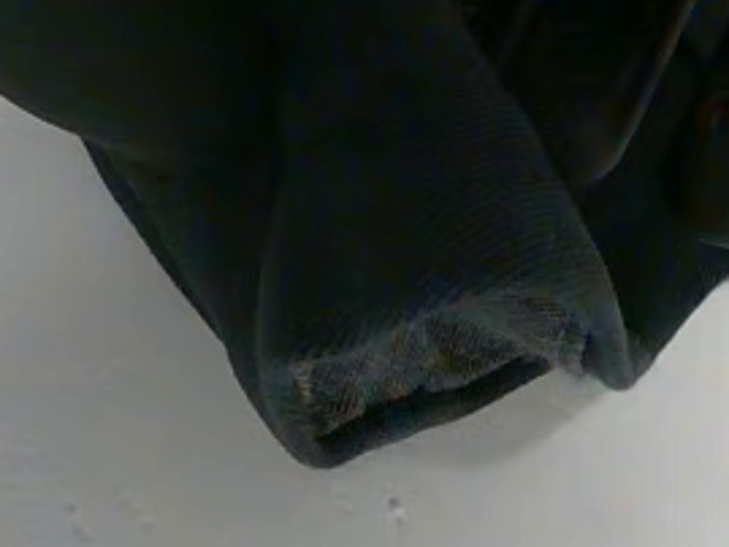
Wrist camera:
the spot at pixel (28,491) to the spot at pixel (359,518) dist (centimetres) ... 4
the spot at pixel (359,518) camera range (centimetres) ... 12
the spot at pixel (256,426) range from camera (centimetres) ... 12
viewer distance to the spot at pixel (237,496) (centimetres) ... 12
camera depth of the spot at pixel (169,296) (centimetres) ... 12
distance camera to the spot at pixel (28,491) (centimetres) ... 11
